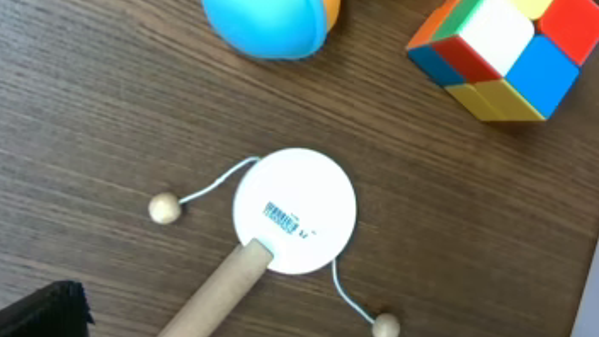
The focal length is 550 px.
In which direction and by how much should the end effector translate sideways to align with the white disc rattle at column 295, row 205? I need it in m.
Approximately 0.023 m to the left.

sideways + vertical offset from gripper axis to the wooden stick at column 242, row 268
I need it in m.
You'd move 0.042 m to the left and 0.073 m down.

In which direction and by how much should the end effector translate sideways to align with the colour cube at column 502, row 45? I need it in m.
Approximately 0.055 m to the right.

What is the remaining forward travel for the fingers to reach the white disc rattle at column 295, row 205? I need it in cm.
About 11.2 cm along the axis.

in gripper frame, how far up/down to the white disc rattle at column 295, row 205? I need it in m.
It's 0.058 m down.

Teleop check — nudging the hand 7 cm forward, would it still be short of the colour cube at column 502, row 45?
yes

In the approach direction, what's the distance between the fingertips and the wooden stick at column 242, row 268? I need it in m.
About 0.092 m.

